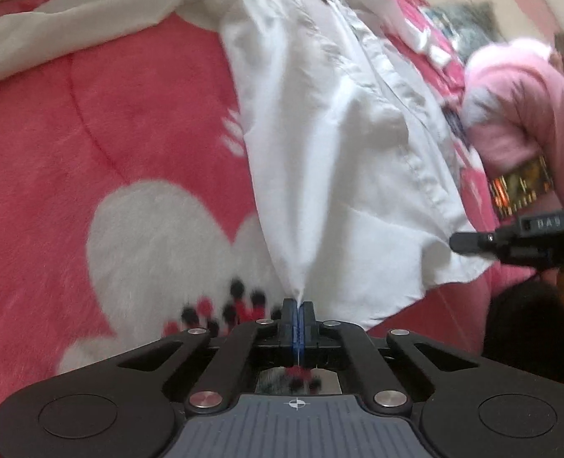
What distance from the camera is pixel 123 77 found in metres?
0.18

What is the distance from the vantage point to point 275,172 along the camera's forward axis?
7.79 inches

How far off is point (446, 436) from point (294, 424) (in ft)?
0.10

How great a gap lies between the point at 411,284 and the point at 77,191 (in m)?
0.20

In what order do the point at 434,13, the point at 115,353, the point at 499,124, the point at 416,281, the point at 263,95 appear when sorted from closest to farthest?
the point at 115,353 → the point at 416,281 → the point at 263,95 → the point at 499,124 → the point at 434,13

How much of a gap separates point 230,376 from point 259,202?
13.5 centimetres

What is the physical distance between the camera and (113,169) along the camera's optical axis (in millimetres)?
159

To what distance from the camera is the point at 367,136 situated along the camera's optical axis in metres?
0.24

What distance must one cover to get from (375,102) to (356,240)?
134 millimetres

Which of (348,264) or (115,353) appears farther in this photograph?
(348,264)

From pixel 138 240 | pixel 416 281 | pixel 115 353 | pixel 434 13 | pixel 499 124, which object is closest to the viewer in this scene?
pixel 115 353

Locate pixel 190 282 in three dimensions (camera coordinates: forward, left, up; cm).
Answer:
(16.5, 5.0, -2.9)

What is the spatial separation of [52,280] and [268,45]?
243 mm

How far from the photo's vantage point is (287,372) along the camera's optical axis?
169mm

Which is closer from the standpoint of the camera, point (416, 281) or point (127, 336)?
point (127, 336)

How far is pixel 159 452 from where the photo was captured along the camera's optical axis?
42 mm

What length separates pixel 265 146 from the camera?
203 mm

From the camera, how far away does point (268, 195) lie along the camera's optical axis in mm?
193

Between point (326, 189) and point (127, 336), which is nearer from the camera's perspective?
point (127, 336)

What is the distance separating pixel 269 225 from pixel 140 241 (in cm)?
7.6

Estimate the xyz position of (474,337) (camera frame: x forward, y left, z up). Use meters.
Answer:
(0.285, -0.215, -0.121)

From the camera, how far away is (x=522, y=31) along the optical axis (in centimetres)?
82.2

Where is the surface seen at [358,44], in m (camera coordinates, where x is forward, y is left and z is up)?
(0.361, -0.100, 0.251)
